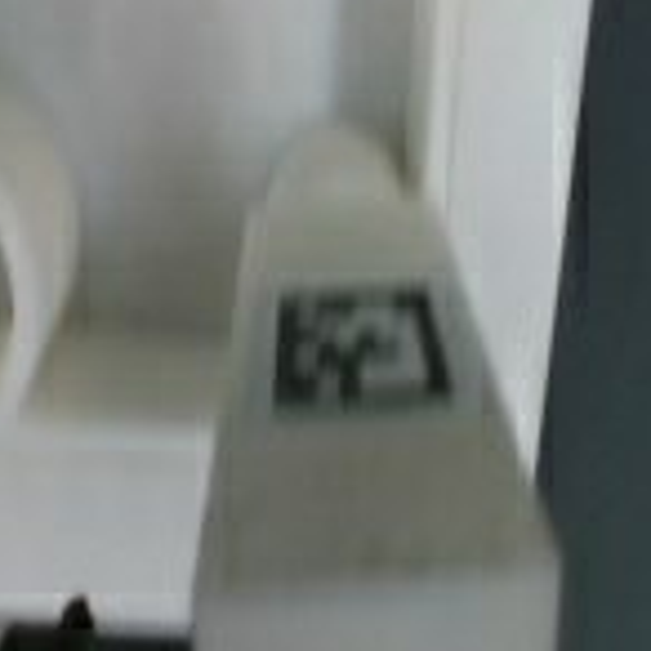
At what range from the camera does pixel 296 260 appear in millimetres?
99

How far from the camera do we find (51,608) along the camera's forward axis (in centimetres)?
12.9

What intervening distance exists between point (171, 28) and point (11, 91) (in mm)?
31

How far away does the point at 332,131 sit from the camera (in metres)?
0.14

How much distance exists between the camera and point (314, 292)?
0.306 ft

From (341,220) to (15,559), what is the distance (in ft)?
0.22

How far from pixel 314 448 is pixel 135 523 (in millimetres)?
66

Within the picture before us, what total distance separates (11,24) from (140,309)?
0.04m

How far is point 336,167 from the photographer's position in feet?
0.41

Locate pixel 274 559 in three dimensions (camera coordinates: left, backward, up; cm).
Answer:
(0.4, -6.1, -1.1)

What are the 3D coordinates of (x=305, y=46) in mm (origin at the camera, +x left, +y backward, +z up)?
(4, -139, 31)

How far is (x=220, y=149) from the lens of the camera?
0.466ft

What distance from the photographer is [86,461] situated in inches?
4.95

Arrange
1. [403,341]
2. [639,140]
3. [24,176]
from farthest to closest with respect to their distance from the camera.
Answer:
[639,140], [24,176], [403,341]

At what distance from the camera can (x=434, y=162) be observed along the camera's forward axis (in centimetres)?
11.7

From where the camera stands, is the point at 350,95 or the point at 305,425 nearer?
the point at 305,425

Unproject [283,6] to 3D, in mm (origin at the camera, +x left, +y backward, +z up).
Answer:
(8, -137, 35)

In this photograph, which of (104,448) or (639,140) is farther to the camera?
(639,140)

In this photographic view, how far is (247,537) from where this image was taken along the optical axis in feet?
0.21

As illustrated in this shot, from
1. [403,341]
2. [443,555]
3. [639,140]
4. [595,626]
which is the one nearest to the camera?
[443,555]

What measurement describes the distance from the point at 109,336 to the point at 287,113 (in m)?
0.04

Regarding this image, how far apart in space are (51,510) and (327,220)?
0.06m

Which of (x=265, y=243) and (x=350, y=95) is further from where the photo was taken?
(x=350, y=95)
